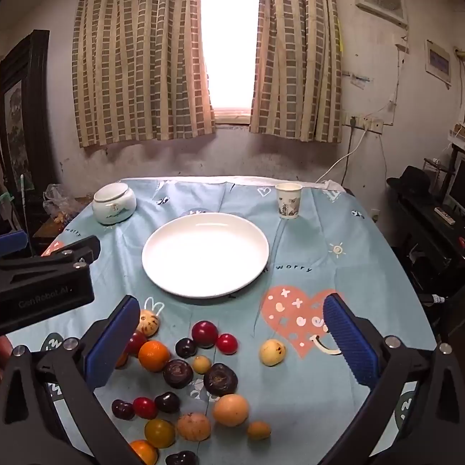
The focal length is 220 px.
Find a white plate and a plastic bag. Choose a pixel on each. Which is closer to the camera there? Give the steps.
White plate: pixel (202, 255), depth ≈ 45.3 cm
Plastic bag: pixel (59, 204), depth ≈ 95.7 cm
Depths: 45.3 < 95.7
Answer: white plate
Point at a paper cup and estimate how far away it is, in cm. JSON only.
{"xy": [288, 191], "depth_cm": 52.7}
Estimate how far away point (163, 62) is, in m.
0.762
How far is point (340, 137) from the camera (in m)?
0.945
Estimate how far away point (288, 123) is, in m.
0.902
